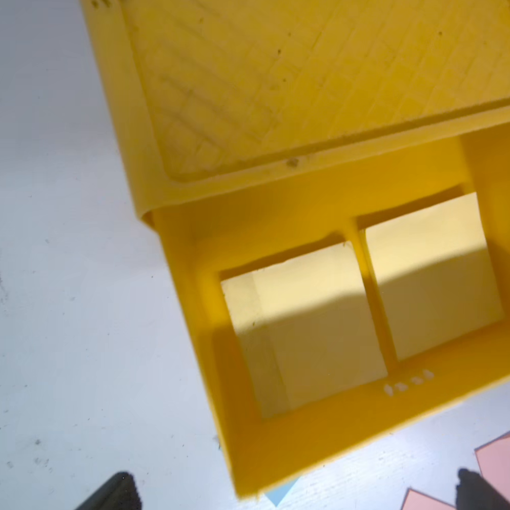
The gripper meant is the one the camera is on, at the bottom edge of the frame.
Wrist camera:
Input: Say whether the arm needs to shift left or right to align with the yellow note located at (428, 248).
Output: right
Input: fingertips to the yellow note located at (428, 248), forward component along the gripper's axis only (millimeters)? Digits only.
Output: 136
